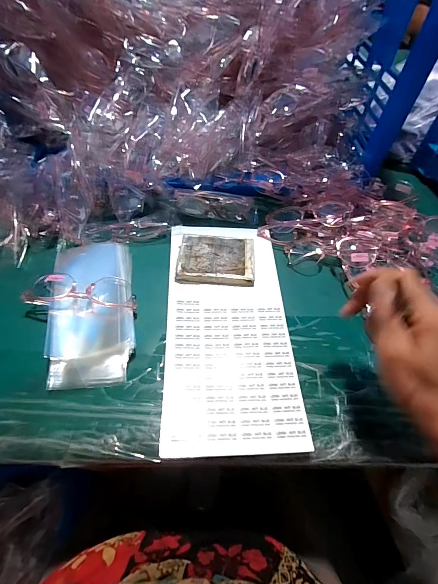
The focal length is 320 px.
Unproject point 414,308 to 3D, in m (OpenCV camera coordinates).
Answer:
(0.155, 0.013, 0.253)

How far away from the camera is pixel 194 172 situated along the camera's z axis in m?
0.51

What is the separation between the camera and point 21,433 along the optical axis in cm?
29.7

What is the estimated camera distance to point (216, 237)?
0.45 meters

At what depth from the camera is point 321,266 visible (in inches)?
17.87

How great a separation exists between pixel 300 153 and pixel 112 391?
1.527 feet

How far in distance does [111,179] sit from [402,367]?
44.9 cm

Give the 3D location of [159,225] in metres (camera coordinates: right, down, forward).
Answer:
(-0.086, -0.096, 0.464)

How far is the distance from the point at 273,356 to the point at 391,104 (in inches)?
15.90

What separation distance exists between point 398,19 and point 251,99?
21.8 centimetres

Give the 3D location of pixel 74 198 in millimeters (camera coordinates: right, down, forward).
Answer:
(-210, -135, 463)

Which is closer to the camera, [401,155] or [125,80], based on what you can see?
[125,80]

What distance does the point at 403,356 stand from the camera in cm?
24.9

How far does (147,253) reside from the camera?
17.18 inches

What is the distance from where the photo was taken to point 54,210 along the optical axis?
1.409ft

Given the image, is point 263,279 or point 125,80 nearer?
point 263,279

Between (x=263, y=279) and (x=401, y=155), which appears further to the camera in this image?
(x=401, y=155)

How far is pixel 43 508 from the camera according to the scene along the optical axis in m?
0.64

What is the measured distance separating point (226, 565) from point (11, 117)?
66.1 centimetres

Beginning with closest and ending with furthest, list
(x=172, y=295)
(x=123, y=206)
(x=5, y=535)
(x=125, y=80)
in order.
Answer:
(x=172, y=295), (x=123, y=206), (x=125, y=80), (x=5, y=535)

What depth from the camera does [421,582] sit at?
663 mm

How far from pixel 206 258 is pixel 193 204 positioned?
127 millimetres

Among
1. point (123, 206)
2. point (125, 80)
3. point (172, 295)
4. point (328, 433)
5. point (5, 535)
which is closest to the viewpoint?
point (328, 433)
